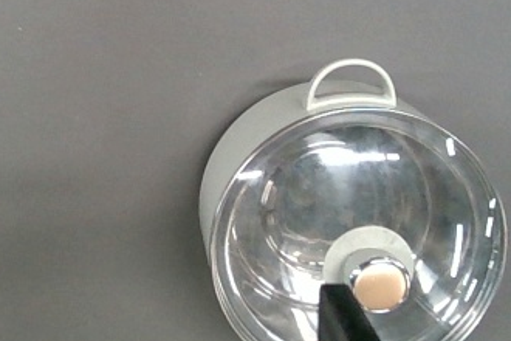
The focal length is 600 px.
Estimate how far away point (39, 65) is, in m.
0.588
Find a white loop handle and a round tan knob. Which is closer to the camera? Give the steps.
White loop handle: pixel (387, 98), depth ≈ 48.0 cm
Round tan knob: pixel (380, 284), depth ≈ 42.6 cm
Compare the depths: 42.6 < 48.0
Closer: round tan knob
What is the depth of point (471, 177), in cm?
48.8
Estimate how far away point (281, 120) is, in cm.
48.7
